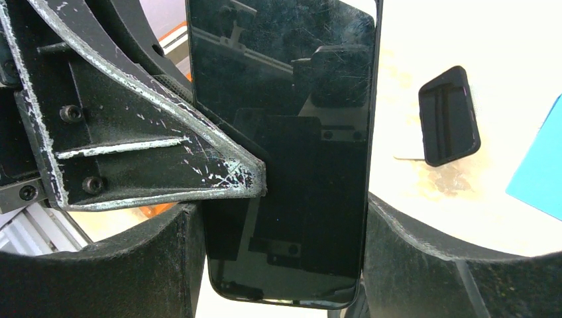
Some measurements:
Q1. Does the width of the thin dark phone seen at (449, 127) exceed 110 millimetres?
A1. no

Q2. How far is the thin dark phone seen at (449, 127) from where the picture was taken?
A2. 401 millimetres

